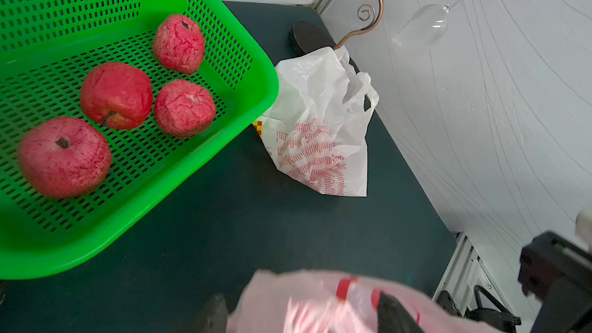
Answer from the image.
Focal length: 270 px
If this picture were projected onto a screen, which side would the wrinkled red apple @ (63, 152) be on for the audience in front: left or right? left
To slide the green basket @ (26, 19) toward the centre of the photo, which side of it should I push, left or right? left
